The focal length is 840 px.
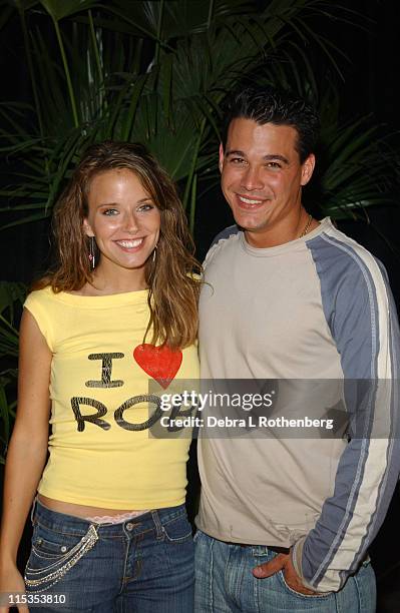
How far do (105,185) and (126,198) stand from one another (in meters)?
0.06

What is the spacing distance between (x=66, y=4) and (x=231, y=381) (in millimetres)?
1164

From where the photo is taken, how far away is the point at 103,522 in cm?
165

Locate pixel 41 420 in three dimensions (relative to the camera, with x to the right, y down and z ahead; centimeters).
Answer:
(-32, 23, 171)

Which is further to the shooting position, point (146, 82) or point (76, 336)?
point (146, 82)

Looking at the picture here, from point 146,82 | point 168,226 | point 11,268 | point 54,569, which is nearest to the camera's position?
point 54,569

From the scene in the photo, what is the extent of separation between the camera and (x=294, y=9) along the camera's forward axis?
7.39 ft

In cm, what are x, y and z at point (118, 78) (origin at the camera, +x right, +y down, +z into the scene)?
(-26, -73, 267)

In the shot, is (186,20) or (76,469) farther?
(186,20)

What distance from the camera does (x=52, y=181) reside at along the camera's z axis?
2.29 metres

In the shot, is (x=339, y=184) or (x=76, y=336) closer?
(x=76, y=336)

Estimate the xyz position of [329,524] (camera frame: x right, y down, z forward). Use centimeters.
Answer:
(24, 40, 155)

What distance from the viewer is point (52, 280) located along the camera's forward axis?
1.80 meters

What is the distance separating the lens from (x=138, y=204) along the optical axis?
1.81 m

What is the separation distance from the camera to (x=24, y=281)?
9.42 ft

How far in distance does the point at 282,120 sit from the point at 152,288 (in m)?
0.46

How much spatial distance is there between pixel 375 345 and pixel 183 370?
442 millimetres

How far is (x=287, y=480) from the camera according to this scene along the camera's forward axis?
165 centimetres

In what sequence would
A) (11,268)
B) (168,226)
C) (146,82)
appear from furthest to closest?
(11,268) → (146,82) → (168,226)

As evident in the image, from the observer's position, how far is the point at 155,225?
6.00ft

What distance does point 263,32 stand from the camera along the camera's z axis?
2.16 metres

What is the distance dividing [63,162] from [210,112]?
0.39m

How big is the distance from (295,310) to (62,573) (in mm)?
680
